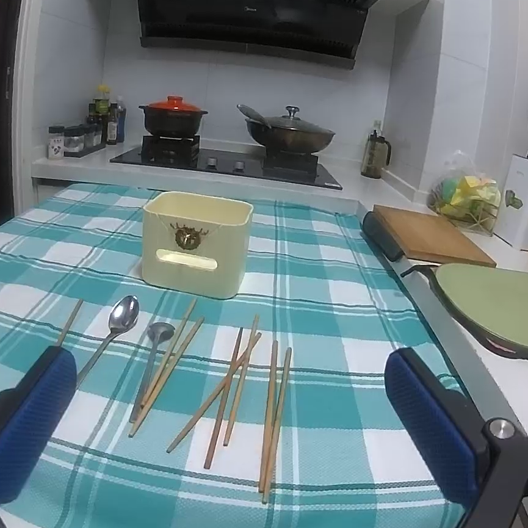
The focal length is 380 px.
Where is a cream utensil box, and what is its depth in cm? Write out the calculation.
Pixel: (196, 237)
Edge pixels: (142, 237), (246, 251)
Size in pixels = √((246 − 142)² + (251 − 237)²) = 105 px
True size ≈ 16.1 cm
Depth = focal length × true size ÷ size in pixels = 380 × 16.1 ÷ 105 = 58.3 cm
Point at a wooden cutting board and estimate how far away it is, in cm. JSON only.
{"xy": [426, 237], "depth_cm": 71.5}
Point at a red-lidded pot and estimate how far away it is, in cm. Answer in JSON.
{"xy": [172, 116], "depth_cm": 122.8}
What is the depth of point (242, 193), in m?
1.060
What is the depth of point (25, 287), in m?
0.525
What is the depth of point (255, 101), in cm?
150.6
